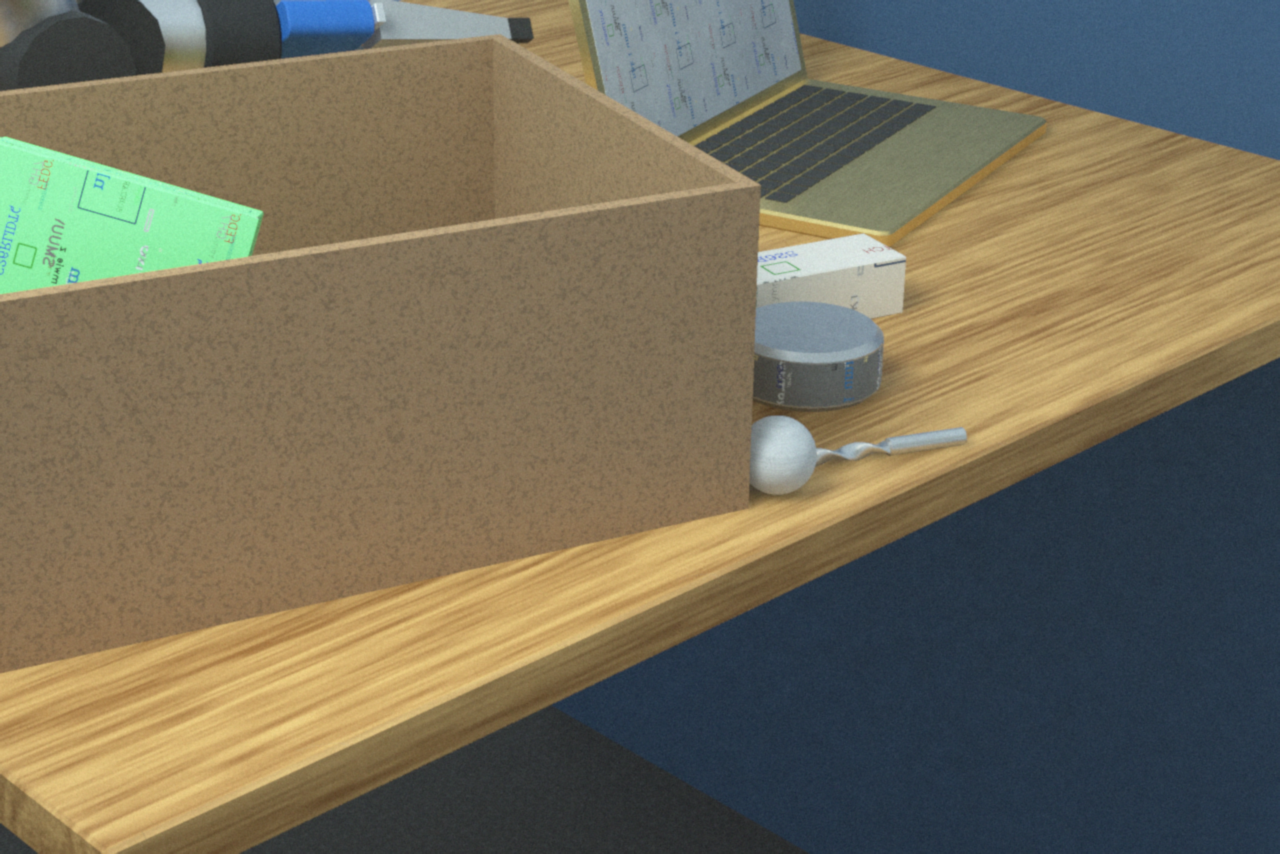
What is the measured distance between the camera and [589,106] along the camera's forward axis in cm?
122.3

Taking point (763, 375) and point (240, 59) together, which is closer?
point (763, 375)

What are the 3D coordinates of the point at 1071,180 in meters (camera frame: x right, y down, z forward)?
(0.307, -0.175, 1.646)

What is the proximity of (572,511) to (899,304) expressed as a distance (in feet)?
1.201

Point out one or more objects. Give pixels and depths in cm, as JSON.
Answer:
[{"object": "ball", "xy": [780, 455], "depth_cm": 115.2}]

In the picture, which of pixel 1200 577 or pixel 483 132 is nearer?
pixel 483 132

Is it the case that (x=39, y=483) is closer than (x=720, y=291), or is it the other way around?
(x=39, y=483)

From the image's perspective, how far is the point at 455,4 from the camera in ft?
6.813

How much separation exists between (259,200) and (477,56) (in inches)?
5.89

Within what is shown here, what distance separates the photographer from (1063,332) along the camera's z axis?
1.382 metres

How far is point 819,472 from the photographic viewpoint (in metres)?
1.200

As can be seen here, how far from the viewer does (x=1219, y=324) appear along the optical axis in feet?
4.586

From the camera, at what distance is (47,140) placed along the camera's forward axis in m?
1.224

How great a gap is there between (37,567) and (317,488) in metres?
0.128

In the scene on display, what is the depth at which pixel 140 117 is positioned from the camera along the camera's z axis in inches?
48.94

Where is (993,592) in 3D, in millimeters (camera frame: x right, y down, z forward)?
(309, 145, 2023)

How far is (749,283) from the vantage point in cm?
110.8

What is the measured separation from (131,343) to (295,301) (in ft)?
0.240
